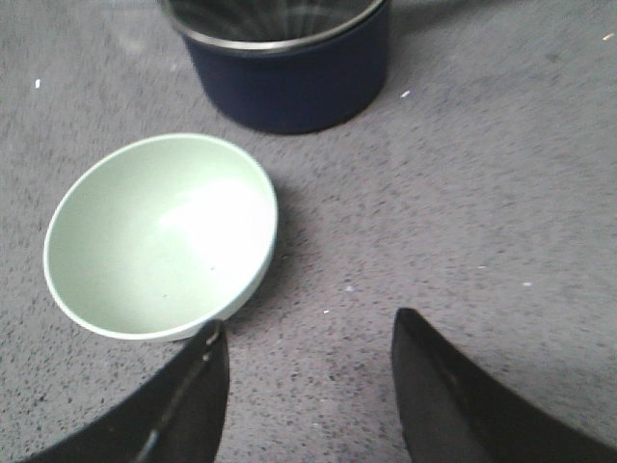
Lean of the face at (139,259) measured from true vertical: 76°
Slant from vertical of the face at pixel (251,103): 3°
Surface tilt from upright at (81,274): 15°
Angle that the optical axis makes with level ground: 60°
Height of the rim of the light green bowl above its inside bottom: 0.055 metres
